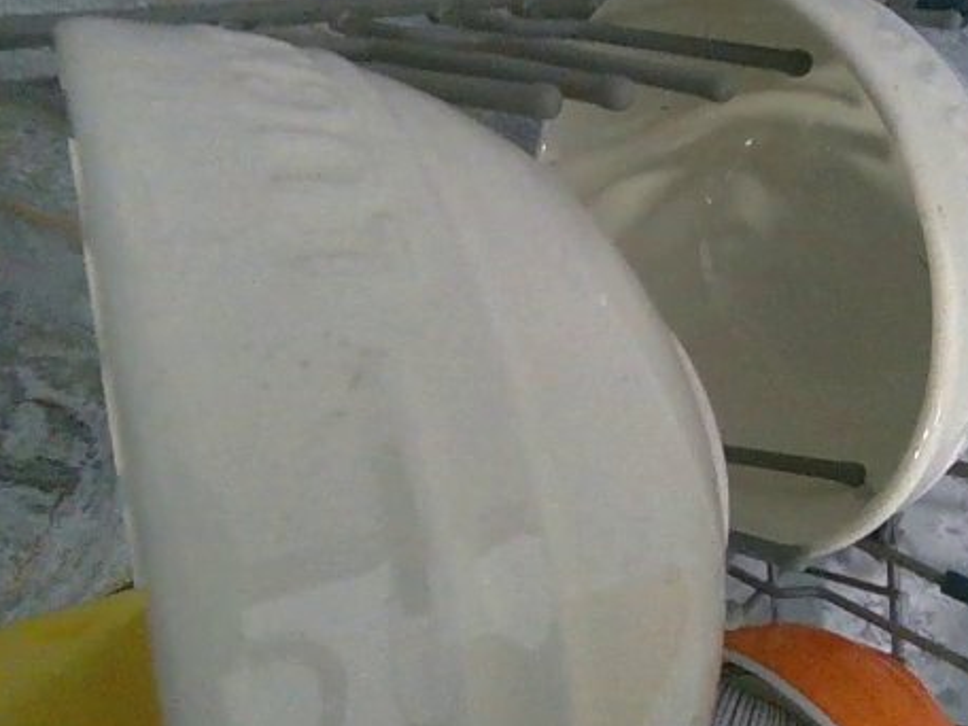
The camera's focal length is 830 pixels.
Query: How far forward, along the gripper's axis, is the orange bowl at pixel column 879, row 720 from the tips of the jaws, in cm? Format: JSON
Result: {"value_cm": 7.5}
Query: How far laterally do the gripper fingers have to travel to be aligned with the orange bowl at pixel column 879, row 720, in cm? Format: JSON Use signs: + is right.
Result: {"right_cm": 7.2}
